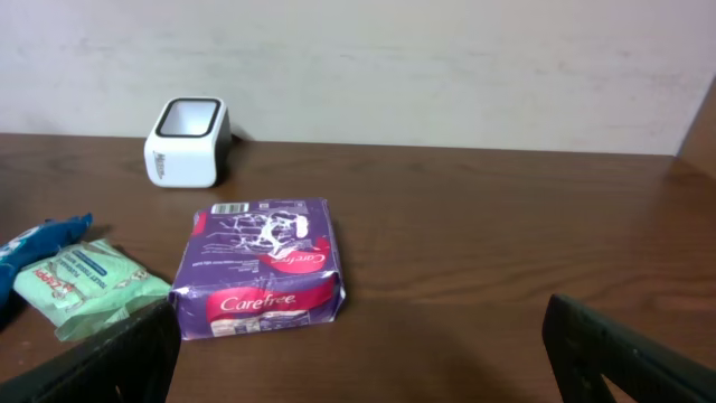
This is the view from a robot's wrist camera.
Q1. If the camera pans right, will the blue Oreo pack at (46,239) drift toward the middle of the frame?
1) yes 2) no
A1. 2) no

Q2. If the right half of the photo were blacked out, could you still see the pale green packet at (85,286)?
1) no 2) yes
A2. 2) yes

